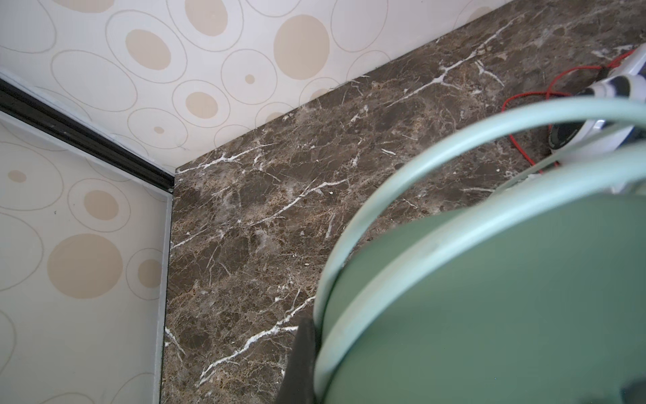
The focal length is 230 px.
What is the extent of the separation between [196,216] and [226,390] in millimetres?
301

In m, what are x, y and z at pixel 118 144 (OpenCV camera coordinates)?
(-0.425, -0.114, 0.477)

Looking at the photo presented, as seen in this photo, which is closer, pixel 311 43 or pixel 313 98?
pixel 311 43

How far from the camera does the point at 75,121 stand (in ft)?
1.35

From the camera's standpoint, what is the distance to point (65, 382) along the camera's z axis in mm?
319

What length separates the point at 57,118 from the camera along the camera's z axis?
0.39m

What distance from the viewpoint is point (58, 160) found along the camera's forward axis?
40.0 centimetres

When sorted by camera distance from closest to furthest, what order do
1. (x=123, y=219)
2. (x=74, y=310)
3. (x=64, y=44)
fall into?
1. (x=64, y=44)
2. (x=74, y=310)
3. (x=123, y=219)

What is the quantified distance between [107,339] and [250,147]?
40.6 cm

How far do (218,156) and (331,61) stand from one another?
31.5cm

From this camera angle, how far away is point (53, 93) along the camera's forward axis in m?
0.38

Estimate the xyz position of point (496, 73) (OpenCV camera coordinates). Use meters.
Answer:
(0.297, -0.203, 0.380)

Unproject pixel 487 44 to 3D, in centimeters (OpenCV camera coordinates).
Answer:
(30.0, -26.3, 40.5)

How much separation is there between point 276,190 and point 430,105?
31.6 cm

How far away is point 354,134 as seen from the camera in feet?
1.40

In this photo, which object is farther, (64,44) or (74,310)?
(74,310)

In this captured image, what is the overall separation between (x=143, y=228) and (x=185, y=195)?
111mm

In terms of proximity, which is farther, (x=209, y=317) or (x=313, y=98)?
(x=313, y=98)

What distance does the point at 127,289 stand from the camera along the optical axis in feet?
1.43

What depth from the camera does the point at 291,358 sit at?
0.229 ft

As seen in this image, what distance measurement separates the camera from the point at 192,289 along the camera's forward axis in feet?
1.38

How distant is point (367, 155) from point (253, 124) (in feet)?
0.92

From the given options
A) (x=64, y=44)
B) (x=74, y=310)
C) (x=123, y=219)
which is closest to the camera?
(x=64, y=44)
